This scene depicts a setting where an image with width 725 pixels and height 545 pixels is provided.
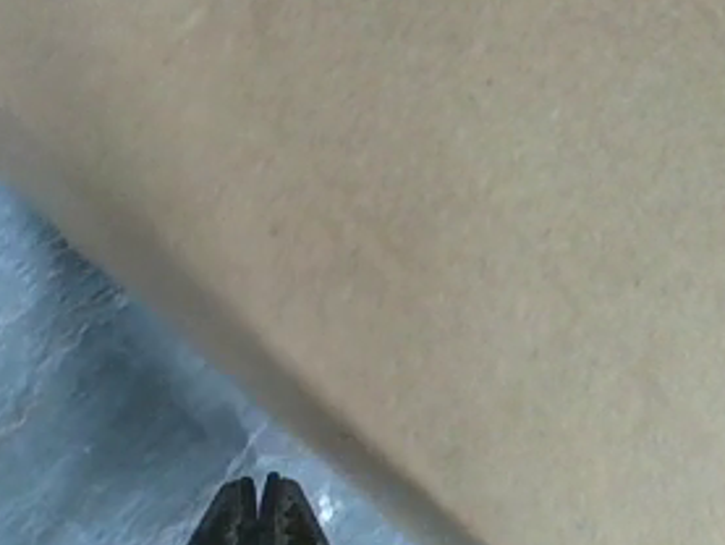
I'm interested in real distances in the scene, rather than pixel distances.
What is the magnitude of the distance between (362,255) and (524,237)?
1.6 centimetres

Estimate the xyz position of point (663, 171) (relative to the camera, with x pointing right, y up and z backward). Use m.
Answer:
(0.030, 0.010, -0.107)

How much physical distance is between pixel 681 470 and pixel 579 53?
0.046 m

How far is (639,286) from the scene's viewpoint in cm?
10.9

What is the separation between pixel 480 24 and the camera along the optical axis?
99mm

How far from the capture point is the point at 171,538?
0.156 metres

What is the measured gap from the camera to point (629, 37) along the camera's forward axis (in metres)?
0.103

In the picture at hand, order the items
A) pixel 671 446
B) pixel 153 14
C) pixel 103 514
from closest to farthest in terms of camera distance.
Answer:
1. pixel 153 14
2. pixel 671 446
3. pixel 103 514

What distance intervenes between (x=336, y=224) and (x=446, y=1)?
0.023m

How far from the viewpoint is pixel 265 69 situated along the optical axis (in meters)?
0.095

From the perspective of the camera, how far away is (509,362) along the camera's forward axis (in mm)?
107

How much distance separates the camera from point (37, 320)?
145mm

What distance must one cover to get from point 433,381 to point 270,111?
32 millimetres

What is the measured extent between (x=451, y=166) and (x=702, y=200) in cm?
2.7

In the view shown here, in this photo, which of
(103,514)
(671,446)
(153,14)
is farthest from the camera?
(103,514)

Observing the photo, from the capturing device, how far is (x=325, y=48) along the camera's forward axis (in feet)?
0.316

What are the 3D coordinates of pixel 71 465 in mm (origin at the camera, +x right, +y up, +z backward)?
(-44, -29, -150)

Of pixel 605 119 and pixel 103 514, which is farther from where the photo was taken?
pixel 103 514

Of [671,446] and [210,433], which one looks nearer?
[671,446]

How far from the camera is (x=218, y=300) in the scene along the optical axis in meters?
0.100

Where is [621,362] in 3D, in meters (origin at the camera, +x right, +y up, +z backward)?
(0.027, -0.010, -0.110)

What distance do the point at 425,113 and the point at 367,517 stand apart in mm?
84

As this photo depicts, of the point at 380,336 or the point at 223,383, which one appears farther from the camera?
the point at 223,383
